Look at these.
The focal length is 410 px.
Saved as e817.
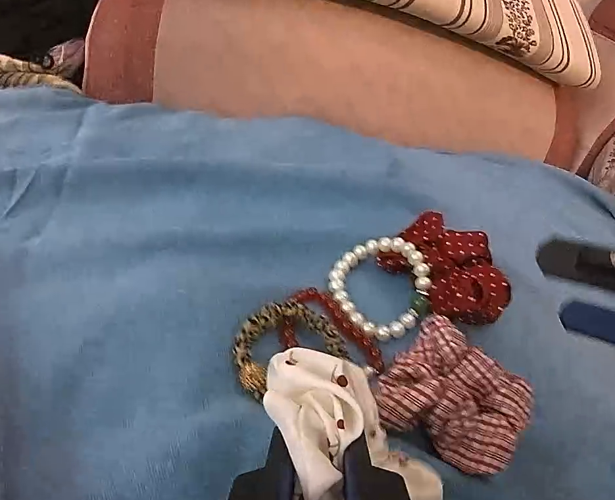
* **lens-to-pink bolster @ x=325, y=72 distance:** 487 mm
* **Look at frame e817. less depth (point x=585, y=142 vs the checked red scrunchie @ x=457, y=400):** the checked red scrunchie @ x=457, y=400
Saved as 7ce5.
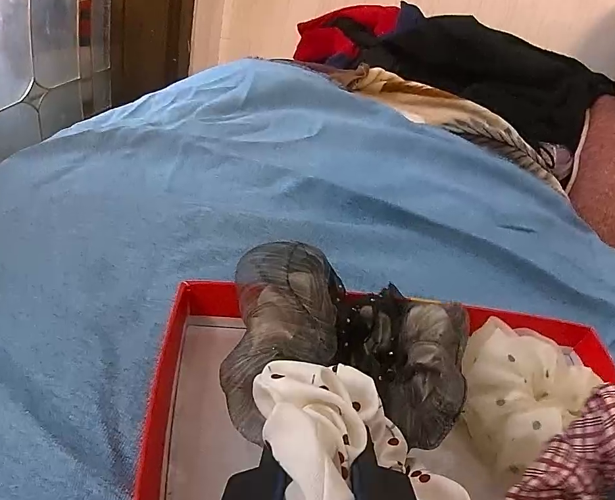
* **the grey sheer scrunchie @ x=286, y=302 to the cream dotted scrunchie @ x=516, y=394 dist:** 112 mm
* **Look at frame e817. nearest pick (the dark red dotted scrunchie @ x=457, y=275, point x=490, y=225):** the dark red dotted scrunchie @ x=457, y=275
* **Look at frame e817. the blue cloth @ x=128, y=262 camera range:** 221 mm
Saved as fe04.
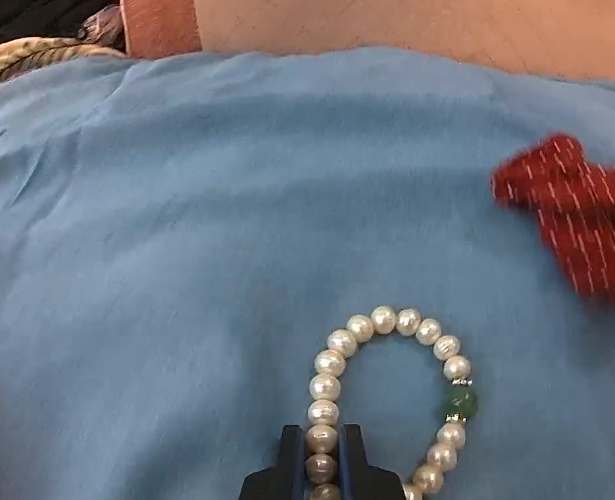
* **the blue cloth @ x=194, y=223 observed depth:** 175 mm
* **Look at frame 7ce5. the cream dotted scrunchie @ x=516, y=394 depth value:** 156 mm
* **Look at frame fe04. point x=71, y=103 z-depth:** 314 mm
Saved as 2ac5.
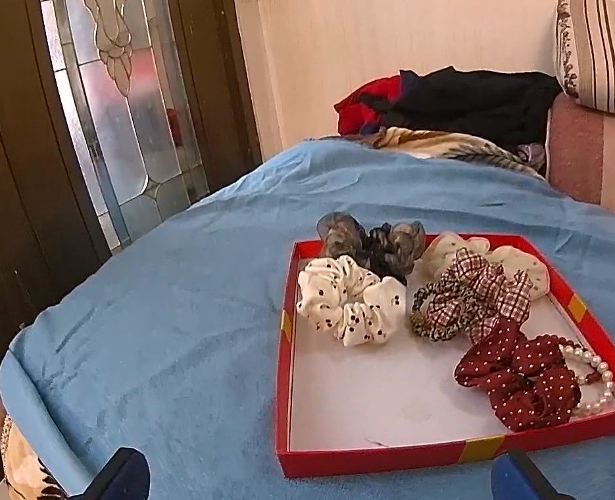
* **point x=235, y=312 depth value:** 384 mm
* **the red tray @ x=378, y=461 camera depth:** 208 mm
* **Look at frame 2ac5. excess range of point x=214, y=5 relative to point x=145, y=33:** 147 mm
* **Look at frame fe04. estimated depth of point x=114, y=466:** 103 mm
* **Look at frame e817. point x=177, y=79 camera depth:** 449 mm
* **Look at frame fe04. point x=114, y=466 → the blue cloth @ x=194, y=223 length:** 106 mm
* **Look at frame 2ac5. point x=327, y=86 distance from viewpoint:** 1150 mm
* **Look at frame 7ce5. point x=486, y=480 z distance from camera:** 148 mm
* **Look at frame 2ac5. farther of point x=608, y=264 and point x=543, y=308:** point x=608, y=264
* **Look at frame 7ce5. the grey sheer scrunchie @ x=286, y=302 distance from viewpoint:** 141 mm
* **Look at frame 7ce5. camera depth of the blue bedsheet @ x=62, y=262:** 222 mm
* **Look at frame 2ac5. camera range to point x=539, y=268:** 362 mm
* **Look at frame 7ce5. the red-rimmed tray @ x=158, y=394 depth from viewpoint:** 138 mm
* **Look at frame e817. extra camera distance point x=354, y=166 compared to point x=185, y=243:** 143 mm
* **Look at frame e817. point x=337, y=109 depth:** 513 mm
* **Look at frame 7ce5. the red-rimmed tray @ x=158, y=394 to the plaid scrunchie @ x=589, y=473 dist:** 160 mm
